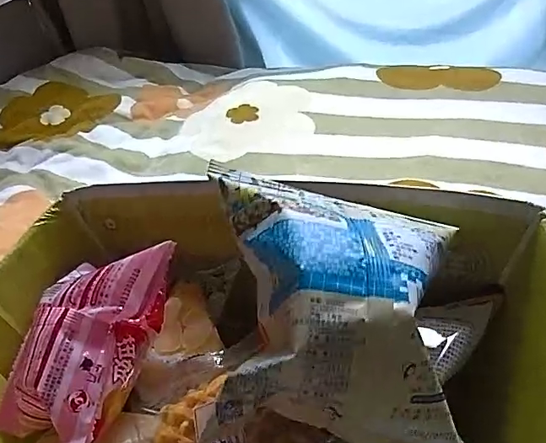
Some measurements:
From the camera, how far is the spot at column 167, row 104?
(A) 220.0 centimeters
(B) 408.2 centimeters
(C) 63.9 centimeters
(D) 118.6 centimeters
D
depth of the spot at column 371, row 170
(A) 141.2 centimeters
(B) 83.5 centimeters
B
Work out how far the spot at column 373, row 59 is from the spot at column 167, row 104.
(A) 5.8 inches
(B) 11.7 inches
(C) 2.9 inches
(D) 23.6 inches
D
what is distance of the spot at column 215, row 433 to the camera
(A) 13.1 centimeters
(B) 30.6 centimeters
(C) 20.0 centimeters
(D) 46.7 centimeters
C
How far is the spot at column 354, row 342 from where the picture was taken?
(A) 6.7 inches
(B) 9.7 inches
A
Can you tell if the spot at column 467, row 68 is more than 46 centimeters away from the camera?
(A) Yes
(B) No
A
